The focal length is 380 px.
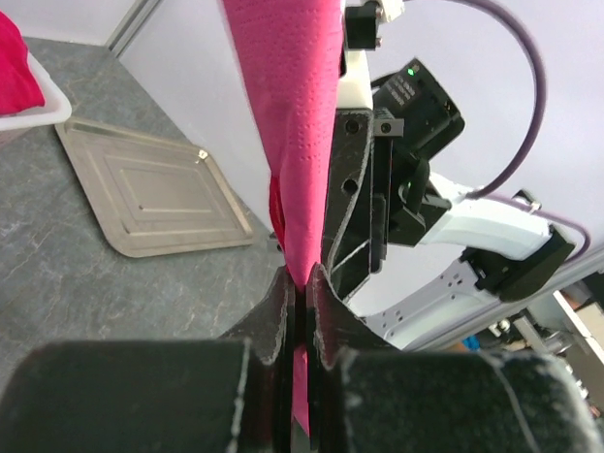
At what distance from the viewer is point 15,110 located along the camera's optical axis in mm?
414

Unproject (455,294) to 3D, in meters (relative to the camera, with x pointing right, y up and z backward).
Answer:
(0.214, -0.095, -0.528)

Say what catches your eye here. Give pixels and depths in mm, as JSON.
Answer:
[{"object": "napkin", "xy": [287, 108], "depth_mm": 96}]

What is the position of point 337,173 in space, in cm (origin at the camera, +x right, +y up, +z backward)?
(1.9, 2.9, -20.4)

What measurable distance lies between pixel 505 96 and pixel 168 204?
64.6 cm

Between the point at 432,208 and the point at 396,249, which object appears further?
the point at 396,249

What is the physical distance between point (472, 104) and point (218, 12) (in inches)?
21.45

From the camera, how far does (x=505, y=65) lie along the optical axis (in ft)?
2.237

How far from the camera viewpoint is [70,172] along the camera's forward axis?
0.537 m

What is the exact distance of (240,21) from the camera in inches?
3.52

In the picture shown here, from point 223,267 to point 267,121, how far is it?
59.7 cm

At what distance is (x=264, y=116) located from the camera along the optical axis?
0.328ft

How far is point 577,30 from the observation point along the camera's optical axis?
637mm

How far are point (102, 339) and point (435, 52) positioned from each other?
0.714 m

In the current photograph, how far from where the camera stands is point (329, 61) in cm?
9.4

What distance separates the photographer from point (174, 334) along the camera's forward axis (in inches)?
20.03

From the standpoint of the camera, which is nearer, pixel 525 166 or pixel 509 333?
pixel 525 166

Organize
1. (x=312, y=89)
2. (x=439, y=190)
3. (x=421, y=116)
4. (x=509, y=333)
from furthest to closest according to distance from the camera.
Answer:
(x=509, y=333) > (x=439, y=190) > (x=421, y=116) > (x=312, y=89)
